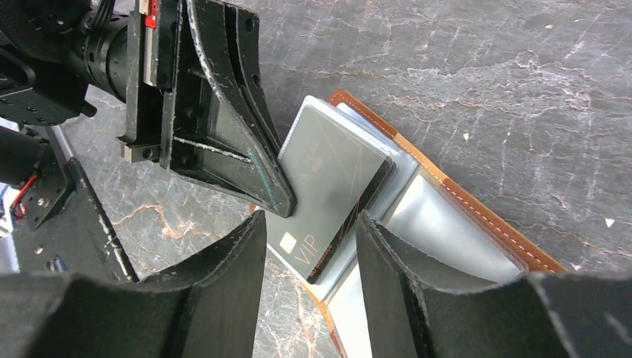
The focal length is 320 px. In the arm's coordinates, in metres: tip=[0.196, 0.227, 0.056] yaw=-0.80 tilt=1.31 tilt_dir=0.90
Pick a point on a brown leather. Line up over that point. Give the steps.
Brown leather: pixel (540, 262)
Spot straight below the gripper: (330, 227)
Error right in the picture ~ 0.091 m
Error up in the picture ~ -0.021 m
Picture right, in the arm's axes = (cos(yaw), sin(yaw)) = (cos(-0.80), sin(-0.80)) = (0.697, -0.717)
Picture up, in the arm's axes = (-sin(yaw), cos(yaw)) = (0.717, 0.697)
Move = error right * picture right + error up * picture up = 0.091 * (0.697, -0.717) + (-0.021) * (0.717, 0.697) = (0.048, -0.080) m
New position = tip + move = (0.196, 0.227) + (0.048, -0.080) = (0.244, 0.147) m
Distance to move = sqrt(0.048**2 + (-0.080)**2) = 0.093 m
Lined up before the move (within 0.02 m)? 0.093 >= 0.02, so no
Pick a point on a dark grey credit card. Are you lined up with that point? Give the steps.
Dark grey credit card: pixel (336, 169)
Spot straight below the gripper: (330, 227)
Error right in the picture ~ 0.010 m
Error up in the picture ~ 0.025 m
Picture right, in the arm's axes = (cos(yaw), sin(yaw)) = (cos(-0.80), sin(-0.80)) = (0.697, -0.717)
Picture up, in the arm's axes = (-sin(yaw), cos(yaw)) = (0.717, 0.697)
Move = error right * picture right + error up * picture up = 0.010 * (0.697, -0.717) + 0.025 * (0.717, 0.697) = (0.025, 0.010) m
New position = tip + move = (0.196, 0.227) + (0.025, 0.010) = (0.221, 0.237) m
Distance to move = sqrt(0.025**2 + 0.010**2) = 0.027 m
Lined up (within 0.02 m)? 0.027 >= 0.02, so no
